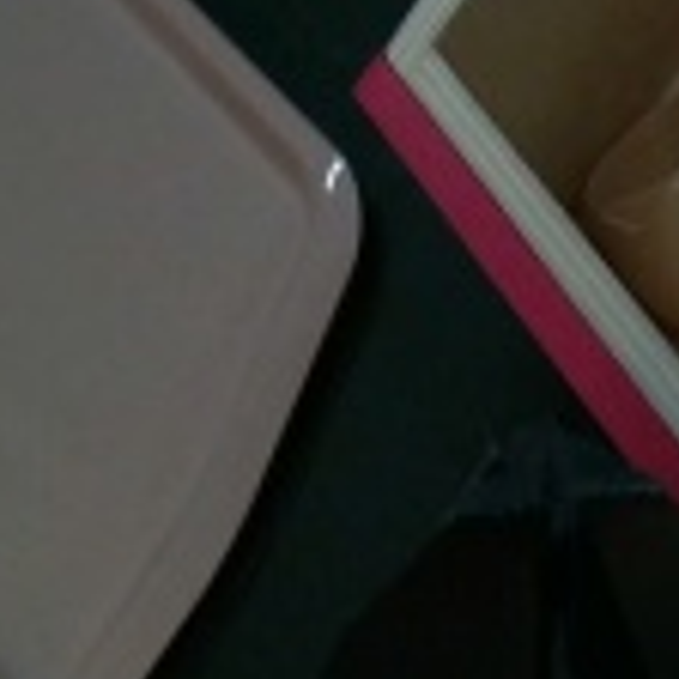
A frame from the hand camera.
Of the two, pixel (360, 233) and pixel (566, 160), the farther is pixel (360, 233).
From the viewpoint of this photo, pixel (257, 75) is 23.9 centimeters away.
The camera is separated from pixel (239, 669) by 22.2 centimeters.
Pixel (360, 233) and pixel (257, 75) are 4.3 centimeters apart.
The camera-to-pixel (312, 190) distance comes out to 22.7 centimeters.
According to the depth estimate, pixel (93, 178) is 26.0 centimeters from the camera.
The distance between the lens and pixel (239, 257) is 23.7 centimeters.
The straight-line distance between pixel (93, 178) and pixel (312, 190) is 6.5 centimeters.
